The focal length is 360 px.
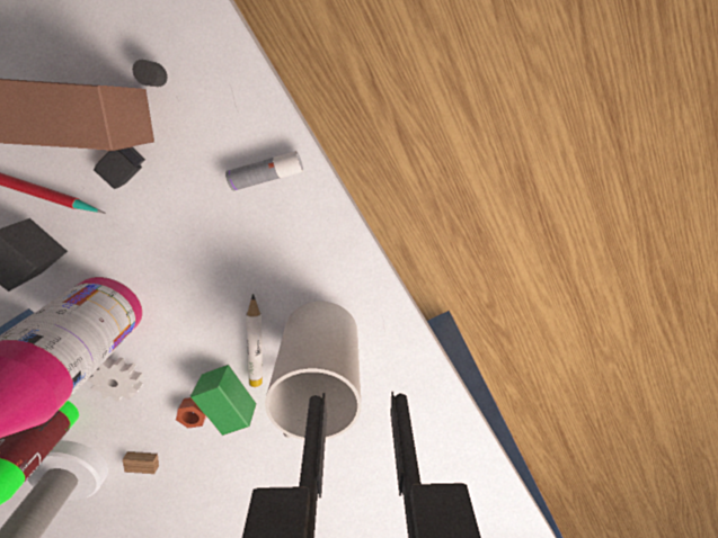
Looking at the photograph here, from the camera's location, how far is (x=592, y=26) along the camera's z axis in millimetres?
935

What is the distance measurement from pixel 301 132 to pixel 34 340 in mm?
264

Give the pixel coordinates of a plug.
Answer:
[118, 167]

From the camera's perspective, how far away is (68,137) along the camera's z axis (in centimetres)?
25.1

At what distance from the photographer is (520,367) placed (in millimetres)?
1397

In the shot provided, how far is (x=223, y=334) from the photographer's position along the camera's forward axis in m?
0.397

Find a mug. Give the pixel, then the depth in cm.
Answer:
(320, 350), 30.7 cm

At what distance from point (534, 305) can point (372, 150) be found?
31.13 inches

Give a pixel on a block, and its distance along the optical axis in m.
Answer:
(72,115), 0.245 m

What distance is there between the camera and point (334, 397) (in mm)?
357

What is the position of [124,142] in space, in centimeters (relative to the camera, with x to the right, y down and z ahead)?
(-17.5, -9.5, 26.9)

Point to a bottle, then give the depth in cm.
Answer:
(60,350), 27.9 cm

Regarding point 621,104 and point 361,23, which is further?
point 621,104

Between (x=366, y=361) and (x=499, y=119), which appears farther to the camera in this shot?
(x=499, y=119)

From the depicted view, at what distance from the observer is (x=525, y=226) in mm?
1158

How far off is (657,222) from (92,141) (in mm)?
1471

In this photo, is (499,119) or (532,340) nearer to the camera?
(499,119)

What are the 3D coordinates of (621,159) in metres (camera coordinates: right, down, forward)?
(0.785, -0.328, 1.078)

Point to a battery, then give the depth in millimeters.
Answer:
(264, 171), 308 millimeters

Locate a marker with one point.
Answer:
(254, 343)

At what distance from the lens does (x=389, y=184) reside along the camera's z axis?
1088 mm

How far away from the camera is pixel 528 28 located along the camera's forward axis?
933 mm

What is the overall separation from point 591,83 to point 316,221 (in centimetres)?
104.5
